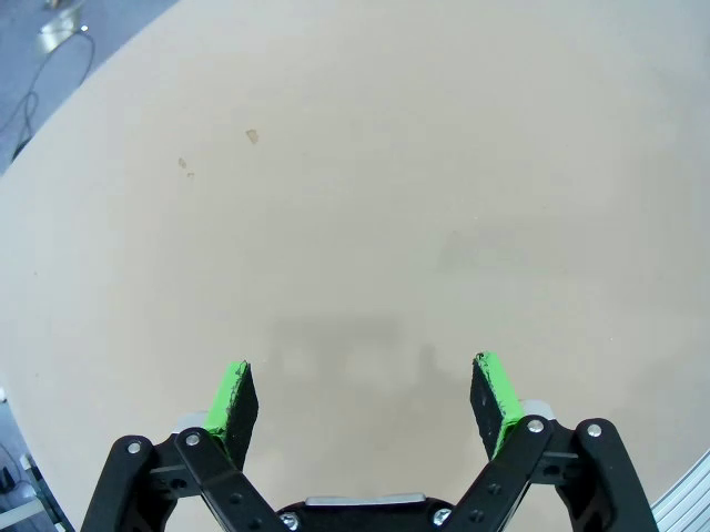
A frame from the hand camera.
Operator: What's the distance to the point at column 535, row 377 from the camera position? Report lengths in millimeters. A rough figure will do. Digits only.
Robot: 229
Operator: What's the distance to the point at column 631, row 133 from the camera position? Report lengths in millimeters. A rough figure will do. Digits only.
Robot: 229
Operator: What's the distance to the point at column 496, row 397 from the camera position? Report lengths in millimeters. A rough figure will do. Digits only.
Robot: 109
Operator: What's the distance to the point at column 143, row 93 from the camera position? Report lengths in millimeters. A rough figure will do. Digits only.
Robot: 291
Operator: What's the distance to the point at column 109, row 47 from the camera position? Report lengths in millimeters. A rough figure will do. Digits only.
Robot: 1412
